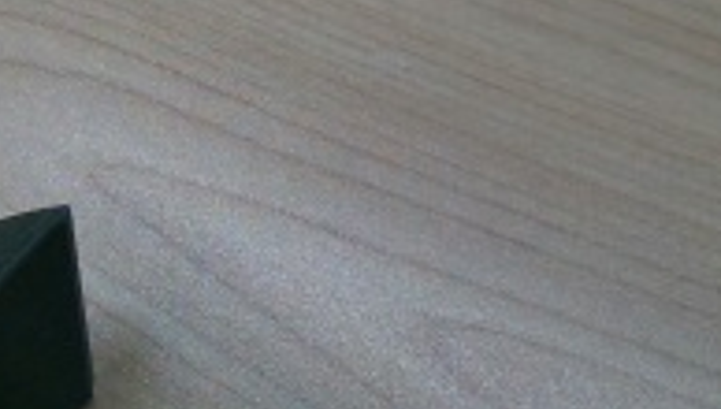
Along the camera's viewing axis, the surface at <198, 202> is 4.2 in out.
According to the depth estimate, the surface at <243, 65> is 4.6 in from the camera.
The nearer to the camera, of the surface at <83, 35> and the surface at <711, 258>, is the surface at <711, 258>.
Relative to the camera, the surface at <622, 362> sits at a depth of 3.8 in.
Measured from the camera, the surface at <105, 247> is 4.2 in away.
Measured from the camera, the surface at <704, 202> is 4.1 in away.
